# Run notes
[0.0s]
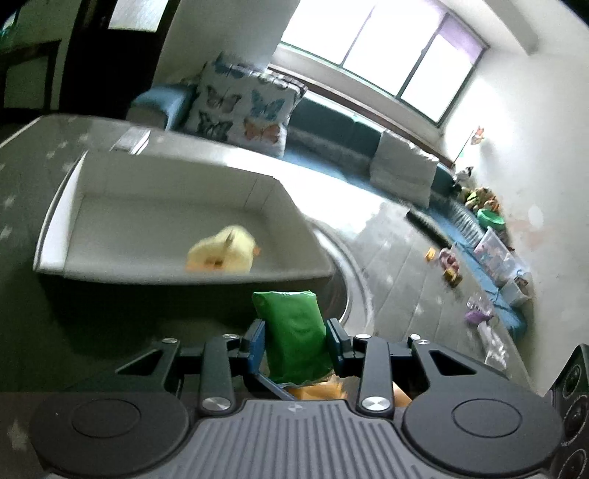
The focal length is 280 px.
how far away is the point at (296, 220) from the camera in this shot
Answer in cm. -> The estimated depth of the point at (296, 220) from the camera is 34.5 centimeters.
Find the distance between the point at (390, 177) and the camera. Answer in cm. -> Looking through the camera, the point at (390, 177) is about 197.9 centimeters away.
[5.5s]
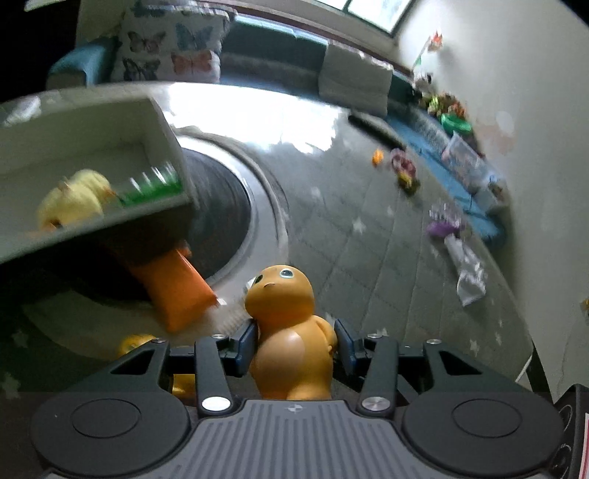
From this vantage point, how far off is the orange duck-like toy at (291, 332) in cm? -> Along the camera's viewing axis, the orange duck-like toy at (291, 332) is 12.8 centimeters out.
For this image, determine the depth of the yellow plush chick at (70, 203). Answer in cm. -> Along the camera's viewing axis, the yellow plush chick at (70, 203) is 15.3 centimeters out.
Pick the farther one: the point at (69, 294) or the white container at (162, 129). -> For the point at (69, 294) versus the white container at (162, 129), the deeper object is the white container at (162, 129).
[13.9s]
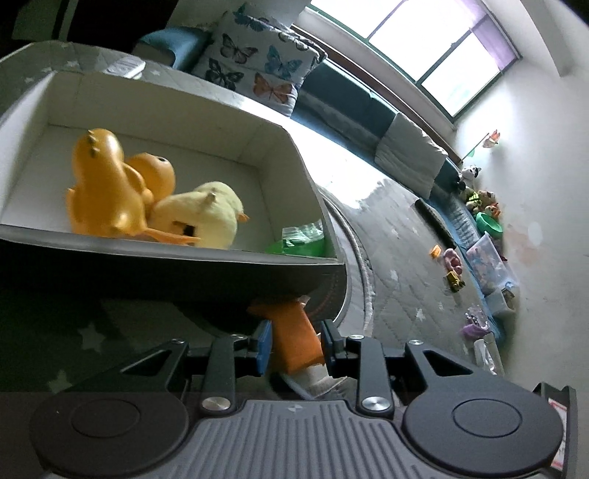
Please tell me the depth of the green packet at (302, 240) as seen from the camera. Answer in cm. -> Seen from the camera, the green packet at (302, 240) lies at a depth of 19.9 centimeters.
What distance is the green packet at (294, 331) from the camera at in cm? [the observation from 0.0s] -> The image puts the green packet at (294, 331) at a depth of 13.6 centimeters.
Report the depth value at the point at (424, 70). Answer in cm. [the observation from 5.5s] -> From where the picture was taken, the point at (424, 70) is about 191.3 centimeters away.
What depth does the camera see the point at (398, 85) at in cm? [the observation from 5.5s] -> From the lens, the point at (398, 85) is about 184.1 centimeters away.
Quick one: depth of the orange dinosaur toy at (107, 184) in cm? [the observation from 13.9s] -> As far as I can tell, the orange dinosaur toy at (107, 184) is 11.4 centimeters from the camera.
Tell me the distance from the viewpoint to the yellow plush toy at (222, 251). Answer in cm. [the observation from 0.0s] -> The distance between the lens and the yellow plush toy at (222, 251) is 25.7 centimeters.
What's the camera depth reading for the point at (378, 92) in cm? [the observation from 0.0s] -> As far as I can tell, the point at (378, 92) is 225.1 centimeters from the camera.
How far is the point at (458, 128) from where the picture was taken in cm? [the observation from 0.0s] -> The distance between the lens and the point at (458, 128) is 235.0 centimeters.
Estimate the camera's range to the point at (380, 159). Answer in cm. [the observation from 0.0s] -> The depth of the point at (380, 159) is 194.7 centimeters.
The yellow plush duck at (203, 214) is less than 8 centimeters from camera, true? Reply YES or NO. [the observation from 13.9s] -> NO
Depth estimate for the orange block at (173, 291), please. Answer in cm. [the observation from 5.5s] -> The estimated depth of the orange block at (173, 291) from the camera is 19.1 centimeters.
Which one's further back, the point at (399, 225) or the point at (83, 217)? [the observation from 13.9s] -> As for the point at (399, 225) and the point at (83, 217), the farther away is the point at (399, 225).
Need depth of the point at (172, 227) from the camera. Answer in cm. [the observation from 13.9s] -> The camera is separated from the point at (172, 227) by 17.3 centimeters.
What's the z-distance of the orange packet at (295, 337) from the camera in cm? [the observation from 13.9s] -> Measured from the camera, the orange packet at (295, 337) is 20.8 centimeters away.
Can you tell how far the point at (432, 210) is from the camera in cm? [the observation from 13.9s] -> Along the camera's viewing axis, the point at (432, 210) is 72.3 centimeters out.
